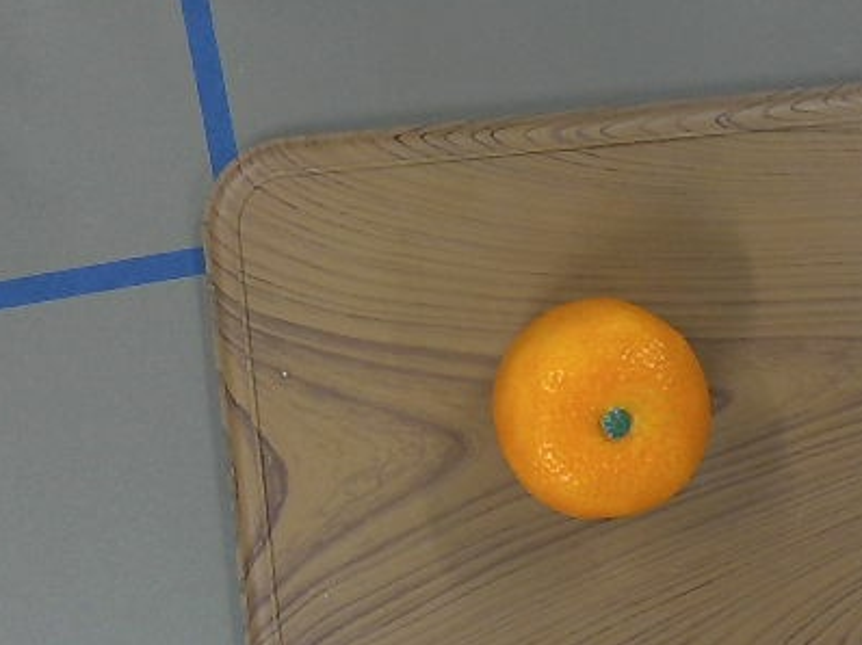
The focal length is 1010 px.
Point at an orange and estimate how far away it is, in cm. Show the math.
Position in the image: (598, 392)
Edge pixels: (580, 302), (623, 516)
Apparent size = √((623 - 580)² + (516 - 302)²) = 218 px
Real size ≈ 6.8 cm
Distance from the camera = focal length · real size / apparent size = 1010 · 6.8 / 218 = 31.5 cm
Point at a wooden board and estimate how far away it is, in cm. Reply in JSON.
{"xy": [839, 241], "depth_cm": 36.0}
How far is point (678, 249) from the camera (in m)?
0.358
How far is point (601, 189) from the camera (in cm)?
35.7
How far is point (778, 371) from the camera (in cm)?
36.1
